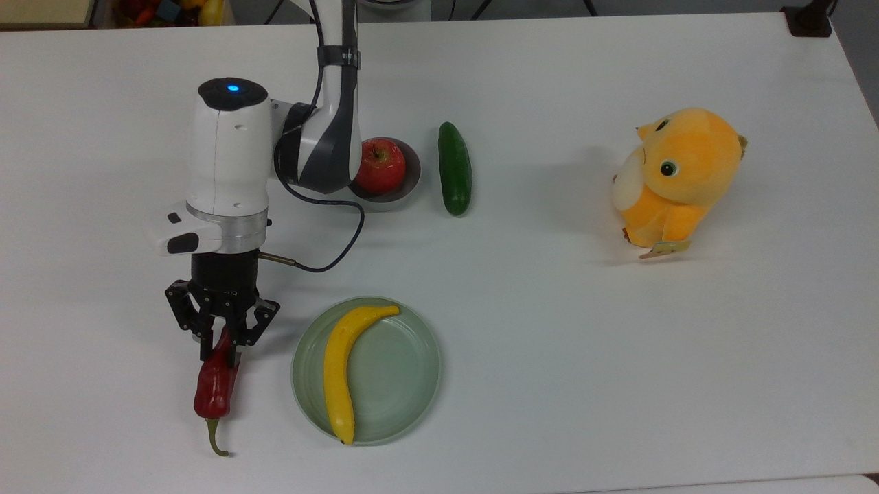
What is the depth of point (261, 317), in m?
0.748
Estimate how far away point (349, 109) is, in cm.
72.0
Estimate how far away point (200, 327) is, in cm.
76.5
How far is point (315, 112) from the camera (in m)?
0.721
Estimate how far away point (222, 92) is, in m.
0.625
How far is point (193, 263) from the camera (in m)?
0.712
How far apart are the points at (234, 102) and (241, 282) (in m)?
0.212
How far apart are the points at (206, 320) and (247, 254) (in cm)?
11.1
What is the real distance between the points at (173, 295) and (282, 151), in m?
0.225
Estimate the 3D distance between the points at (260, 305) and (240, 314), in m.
0.027
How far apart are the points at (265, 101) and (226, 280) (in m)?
0.211
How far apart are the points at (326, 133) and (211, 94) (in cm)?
13.6
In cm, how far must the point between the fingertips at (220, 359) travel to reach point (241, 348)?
4.4
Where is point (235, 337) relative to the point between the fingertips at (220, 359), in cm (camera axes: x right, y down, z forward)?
3.2, -3.3, -3.3
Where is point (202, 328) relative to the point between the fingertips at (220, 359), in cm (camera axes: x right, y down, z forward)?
-1.0, -4.5, -3.4
